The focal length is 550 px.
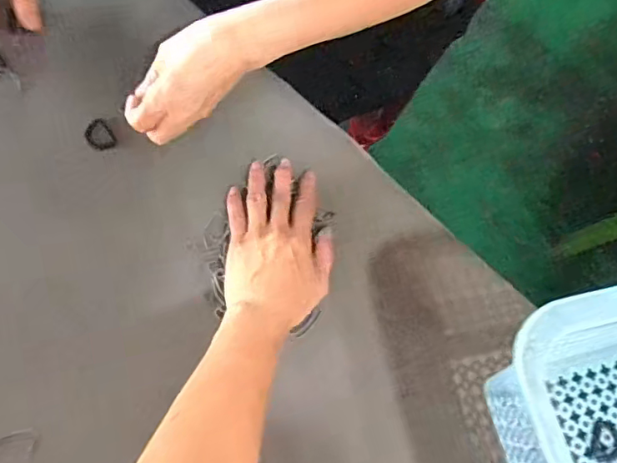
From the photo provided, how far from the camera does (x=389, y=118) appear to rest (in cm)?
101.5

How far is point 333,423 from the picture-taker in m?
0.477

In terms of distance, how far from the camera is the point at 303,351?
0.487 meters

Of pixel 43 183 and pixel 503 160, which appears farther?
pixel 503 160

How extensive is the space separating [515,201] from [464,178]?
0.393 ft

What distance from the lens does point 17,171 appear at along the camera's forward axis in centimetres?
47.7

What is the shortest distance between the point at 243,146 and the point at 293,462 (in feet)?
0.991

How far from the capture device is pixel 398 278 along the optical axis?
519mm

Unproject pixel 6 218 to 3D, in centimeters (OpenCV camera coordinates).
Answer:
(-25.8, -1.1, 46.4)

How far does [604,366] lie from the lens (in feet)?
1.489

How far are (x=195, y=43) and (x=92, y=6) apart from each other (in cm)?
15.1

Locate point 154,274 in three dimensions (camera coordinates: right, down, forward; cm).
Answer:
(-14.2, 3.9, 50.6)

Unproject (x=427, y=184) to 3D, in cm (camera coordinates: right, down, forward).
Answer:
(27.9, -11.0, 130.7)

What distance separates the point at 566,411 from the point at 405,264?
177 millimetres

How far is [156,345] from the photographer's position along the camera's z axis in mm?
500

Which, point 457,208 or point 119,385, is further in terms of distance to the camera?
point 457,208

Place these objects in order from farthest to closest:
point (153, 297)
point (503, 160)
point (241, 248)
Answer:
point (503, 160)
point (153, 297)
point (241, 248)

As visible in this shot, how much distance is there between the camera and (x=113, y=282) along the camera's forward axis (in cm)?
49.5

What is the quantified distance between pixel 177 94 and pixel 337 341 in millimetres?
251

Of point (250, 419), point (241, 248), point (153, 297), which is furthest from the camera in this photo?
point (153, 297)

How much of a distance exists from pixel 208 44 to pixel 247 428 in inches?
11.69

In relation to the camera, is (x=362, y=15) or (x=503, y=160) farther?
(x=503, y=160)

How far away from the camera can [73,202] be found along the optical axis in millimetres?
487
